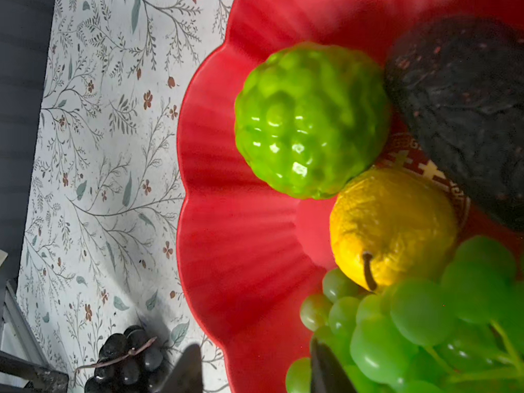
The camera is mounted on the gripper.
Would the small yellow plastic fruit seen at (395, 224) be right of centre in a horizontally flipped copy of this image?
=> no
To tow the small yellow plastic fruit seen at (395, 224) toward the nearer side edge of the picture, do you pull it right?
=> yes
